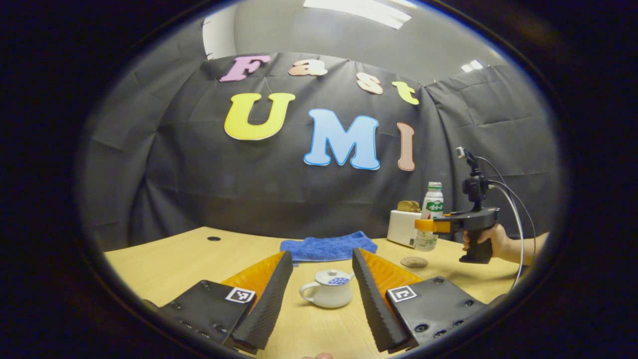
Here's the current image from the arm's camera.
**hey which is further back, the white toaster located at (402, 227) or the spot at (325, 249)**
The white toaster located at (402, 227)

**Is it the spot at (235, 103) or the round coaster located at (413, 262) that's farther from the camera?**
The spot at (235, 103)

**I'd like to know the distance between the round coaster located at (413, 262) and the small white teapot located at (327, 289).**
14.1 in

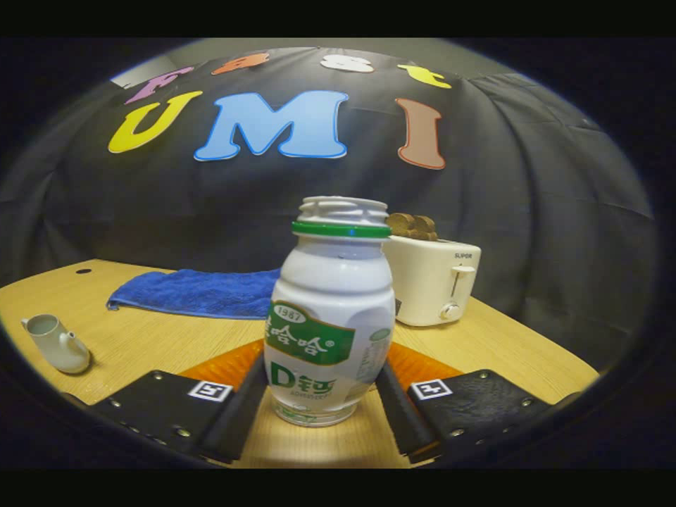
**hey which is further back, the table located at (165, 341) or the spot at (338, 127)**
The spot at (338, 127)

**Is it the spot at (339, 277) or the spot at (268, 285) that's farther from the camera?**
The spot at (268, 285)

**I'd like to know the distance between the table located at (165, 341) and the spot at (177, 225).**
14.3 in

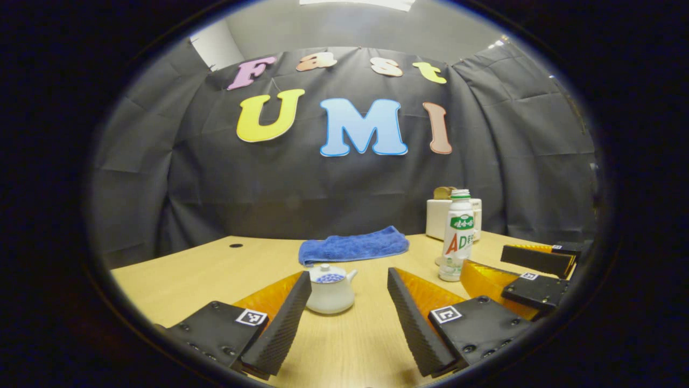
**hey which is further back, the teapot located at (330, 289) or the towel located at (352, 245)**
The towel

**I'd like to know the distance between the teapot located at (330, 289) and the towel located at (352, 245).**
12.1 in

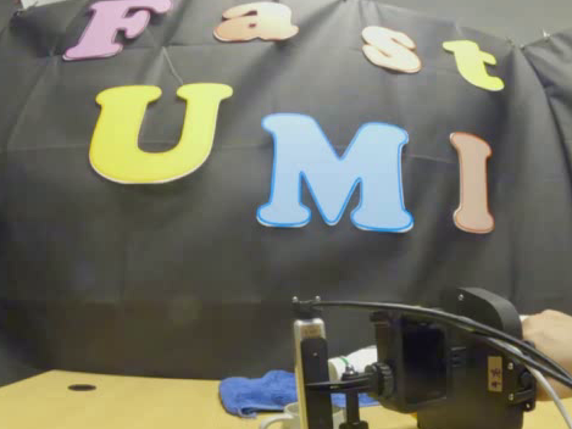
**I'd like to know the distance between the spot at (53, 411) and the spot at (506, 212).**
47.2 in

